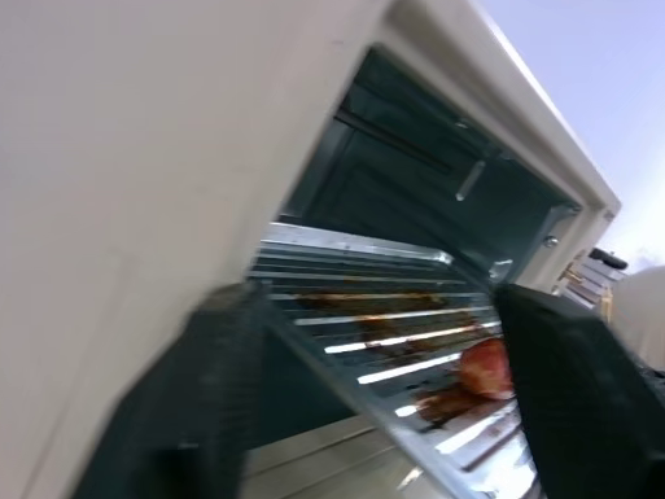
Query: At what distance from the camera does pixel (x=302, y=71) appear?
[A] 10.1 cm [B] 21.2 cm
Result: A
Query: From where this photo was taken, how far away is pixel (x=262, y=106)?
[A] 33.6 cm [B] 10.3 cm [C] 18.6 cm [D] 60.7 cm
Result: B
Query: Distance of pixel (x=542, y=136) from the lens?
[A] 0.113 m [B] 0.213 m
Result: B
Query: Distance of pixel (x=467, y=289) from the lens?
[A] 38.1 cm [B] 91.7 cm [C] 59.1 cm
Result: A
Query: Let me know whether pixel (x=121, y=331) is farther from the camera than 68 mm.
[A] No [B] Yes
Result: B
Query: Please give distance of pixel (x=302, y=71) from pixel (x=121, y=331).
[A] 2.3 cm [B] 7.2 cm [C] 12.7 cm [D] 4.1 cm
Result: B
